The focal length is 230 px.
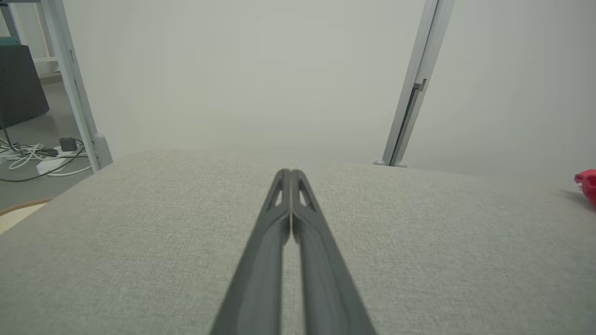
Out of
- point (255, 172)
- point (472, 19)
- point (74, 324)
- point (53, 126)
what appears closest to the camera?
point (74, 324)

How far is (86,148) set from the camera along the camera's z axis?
2.798ft

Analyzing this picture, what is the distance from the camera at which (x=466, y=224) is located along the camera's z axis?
29.6cm

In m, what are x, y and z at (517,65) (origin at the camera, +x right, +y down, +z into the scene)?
(0.596, -0.262, 0.595)

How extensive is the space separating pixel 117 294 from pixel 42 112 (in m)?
2.005

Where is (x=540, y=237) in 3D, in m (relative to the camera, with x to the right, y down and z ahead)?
(0.313, 0.099, 0.281)

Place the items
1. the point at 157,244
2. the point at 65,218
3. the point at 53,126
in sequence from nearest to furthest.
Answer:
the point at 157,244 < the point at 65,218 < the point at 53,126

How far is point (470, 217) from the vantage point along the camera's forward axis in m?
0.307

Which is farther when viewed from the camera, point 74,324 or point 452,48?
point 452,48

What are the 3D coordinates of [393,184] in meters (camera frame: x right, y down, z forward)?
(0.158, 0.038, 0.380)

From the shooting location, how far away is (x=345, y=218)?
0.289 meters

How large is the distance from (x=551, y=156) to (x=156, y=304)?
1.080 meters

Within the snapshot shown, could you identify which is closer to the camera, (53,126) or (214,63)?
(214,63)

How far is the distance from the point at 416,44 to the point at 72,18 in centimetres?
97.2

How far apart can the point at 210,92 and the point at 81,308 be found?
0.625 meters

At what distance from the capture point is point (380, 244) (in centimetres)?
25.6

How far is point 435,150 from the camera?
730 mm

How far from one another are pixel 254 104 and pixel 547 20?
0.810 metres

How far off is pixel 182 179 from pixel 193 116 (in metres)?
0.445

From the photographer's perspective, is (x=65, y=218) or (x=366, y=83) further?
(x=366, y=83)

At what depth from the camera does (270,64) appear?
25.48 inches

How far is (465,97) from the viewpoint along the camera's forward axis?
2.121ft

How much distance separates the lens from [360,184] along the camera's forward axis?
0.373m
